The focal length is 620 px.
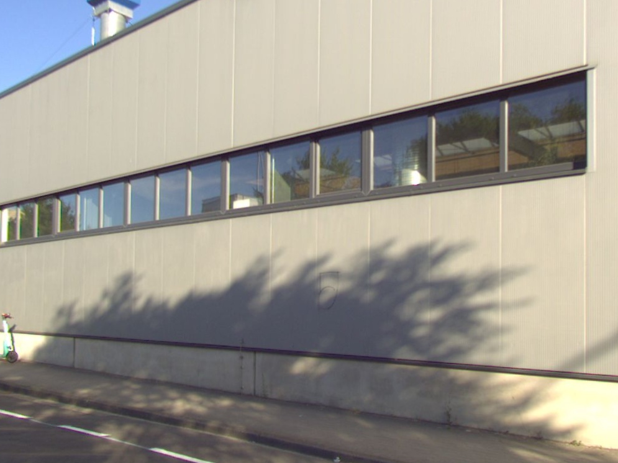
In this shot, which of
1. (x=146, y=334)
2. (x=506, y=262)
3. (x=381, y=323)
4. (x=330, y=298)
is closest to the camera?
(x=506, y=262)

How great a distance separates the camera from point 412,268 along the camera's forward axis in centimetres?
850

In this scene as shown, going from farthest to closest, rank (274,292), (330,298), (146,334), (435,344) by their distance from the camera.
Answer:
(146,334)
(274,292)
(330,298)
(435,344)

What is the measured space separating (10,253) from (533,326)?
14.3 meters

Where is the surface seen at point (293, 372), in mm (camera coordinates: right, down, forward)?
(-248, 2185, 9759)

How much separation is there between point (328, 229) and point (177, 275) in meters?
3.74

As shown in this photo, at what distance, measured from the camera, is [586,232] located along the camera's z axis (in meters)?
7.10

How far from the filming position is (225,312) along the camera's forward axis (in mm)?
10890

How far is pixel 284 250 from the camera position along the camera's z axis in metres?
10.1

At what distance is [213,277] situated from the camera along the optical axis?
11.2 meters

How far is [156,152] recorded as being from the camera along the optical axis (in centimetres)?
1267

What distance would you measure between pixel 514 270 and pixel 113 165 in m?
9.24

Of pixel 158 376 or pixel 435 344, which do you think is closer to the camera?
pixel 435 344

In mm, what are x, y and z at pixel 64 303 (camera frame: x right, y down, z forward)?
(-5825, 1661, 14589)

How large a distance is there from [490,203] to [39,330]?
12.0 m

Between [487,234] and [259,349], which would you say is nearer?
[487,234]

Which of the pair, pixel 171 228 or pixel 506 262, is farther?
pixel 171 228

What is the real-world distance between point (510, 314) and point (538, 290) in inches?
17.7

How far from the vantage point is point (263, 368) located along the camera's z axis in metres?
10.2

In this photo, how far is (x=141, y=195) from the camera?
23.3 meters

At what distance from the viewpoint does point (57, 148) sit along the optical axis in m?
15.4

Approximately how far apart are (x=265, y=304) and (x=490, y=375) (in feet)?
13.2

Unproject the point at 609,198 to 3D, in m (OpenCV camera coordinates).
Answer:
(3.34, -0.34, 6.98)
